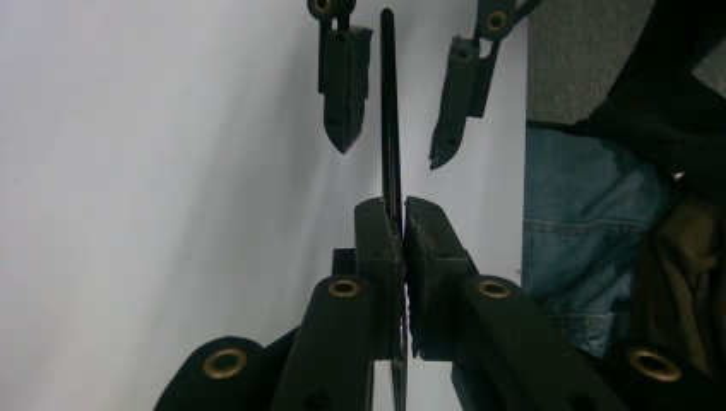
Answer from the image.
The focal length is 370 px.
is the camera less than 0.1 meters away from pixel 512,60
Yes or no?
no
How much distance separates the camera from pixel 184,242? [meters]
0.209 meters
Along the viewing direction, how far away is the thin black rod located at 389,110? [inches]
4.2 inches
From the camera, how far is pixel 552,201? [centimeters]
31.0 centimeters
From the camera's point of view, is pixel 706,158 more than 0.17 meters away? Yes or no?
yes
